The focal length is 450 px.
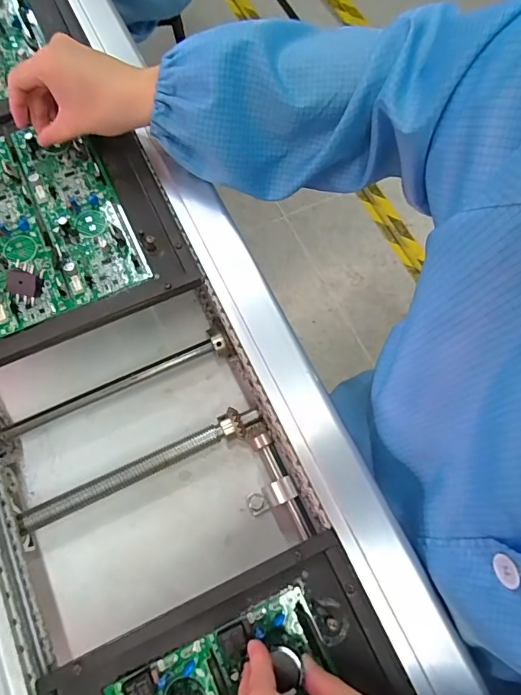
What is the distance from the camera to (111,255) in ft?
1.381

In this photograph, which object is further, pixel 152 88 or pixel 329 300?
pixel 329 300

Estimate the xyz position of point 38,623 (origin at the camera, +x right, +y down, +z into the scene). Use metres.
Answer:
(-0.177, 0.218, 0.351)

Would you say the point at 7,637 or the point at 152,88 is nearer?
the point at 7,637

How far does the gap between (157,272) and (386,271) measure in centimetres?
100.8

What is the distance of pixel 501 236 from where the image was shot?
0.255 m

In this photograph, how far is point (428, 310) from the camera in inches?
11.97

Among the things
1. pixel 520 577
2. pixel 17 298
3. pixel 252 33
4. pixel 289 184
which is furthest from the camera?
pixel 289 184

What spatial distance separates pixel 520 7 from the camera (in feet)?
0.962

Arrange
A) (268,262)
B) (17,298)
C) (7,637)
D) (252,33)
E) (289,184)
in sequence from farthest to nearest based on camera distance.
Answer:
(268,262)
(289,184)
(17,298)
(252,33)
(7,637)

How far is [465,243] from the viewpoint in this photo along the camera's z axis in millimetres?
273

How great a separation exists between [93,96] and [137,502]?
381mm

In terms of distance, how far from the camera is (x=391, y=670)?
1.063 ft

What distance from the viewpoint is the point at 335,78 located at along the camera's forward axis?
0.382 m

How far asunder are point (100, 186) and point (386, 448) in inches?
14.53

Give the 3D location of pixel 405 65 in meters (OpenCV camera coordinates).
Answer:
(0.111, -0.218, 0.353)

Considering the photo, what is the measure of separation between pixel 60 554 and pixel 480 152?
0.486 metres

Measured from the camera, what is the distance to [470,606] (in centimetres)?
30.0

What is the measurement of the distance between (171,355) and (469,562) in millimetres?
322

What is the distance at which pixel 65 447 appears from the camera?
0.467 meters

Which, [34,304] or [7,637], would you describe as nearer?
[7,637]

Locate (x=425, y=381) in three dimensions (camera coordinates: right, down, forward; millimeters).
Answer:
(119, 25, 332)

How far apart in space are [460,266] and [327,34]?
0.262 metres
